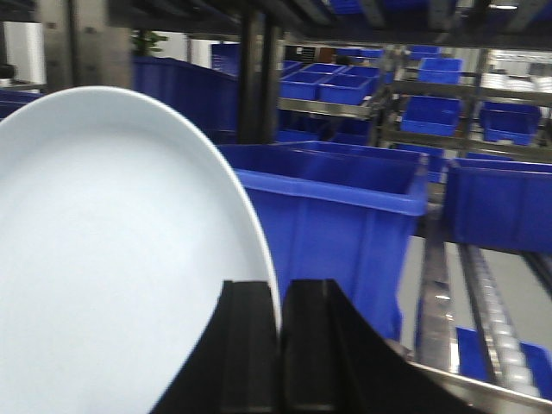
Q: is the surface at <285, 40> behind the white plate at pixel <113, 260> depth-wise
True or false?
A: true
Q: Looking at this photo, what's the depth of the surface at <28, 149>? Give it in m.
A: 0.196 m
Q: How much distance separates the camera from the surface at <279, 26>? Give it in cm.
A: 126.0 cm
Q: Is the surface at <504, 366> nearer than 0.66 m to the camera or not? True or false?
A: true
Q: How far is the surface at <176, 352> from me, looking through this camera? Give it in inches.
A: 7.0 in
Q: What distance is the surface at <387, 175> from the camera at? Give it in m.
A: 0.835 m
